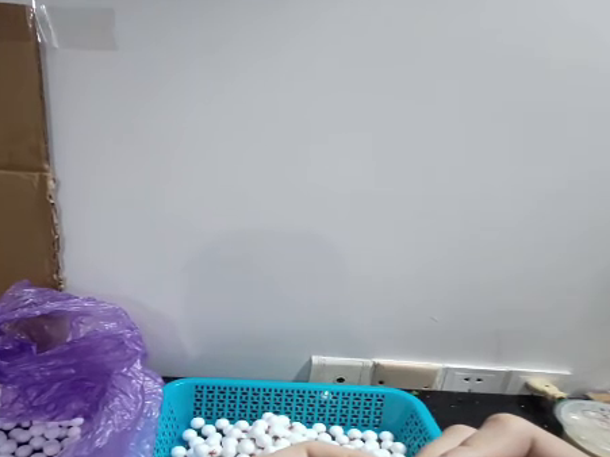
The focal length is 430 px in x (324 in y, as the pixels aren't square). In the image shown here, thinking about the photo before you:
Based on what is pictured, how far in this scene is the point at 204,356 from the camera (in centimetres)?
54.8

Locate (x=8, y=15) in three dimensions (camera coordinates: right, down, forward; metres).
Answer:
(-0.276, -0.262, 0.400)

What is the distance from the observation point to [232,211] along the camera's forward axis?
0.52 m

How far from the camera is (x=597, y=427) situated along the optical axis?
405mm

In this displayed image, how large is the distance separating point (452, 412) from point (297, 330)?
23.8 cm

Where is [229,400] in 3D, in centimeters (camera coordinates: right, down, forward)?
(-8.5, 25.8, 46.0)

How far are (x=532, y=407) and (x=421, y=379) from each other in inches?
6.04

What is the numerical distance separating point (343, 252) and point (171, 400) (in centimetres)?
30.1

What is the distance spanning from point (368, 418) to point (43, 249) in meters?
0.45

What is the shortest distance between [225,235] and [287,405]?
273 mm

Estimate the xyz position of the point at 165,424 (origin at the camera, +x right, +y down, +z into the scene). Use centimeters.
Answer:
(-14.4, 27.0, 41.3)

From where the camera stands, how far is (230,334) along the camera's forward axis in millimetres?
548

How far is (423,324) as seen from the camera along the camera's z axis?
22.42 inches

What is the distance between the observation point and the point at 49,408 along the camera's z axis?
34.5 centimetres

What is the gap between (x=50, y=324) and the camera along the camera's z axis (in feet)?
1.49

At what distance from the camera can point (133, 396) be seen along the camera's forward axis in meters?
0.29

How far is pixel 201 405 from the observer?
0.46m
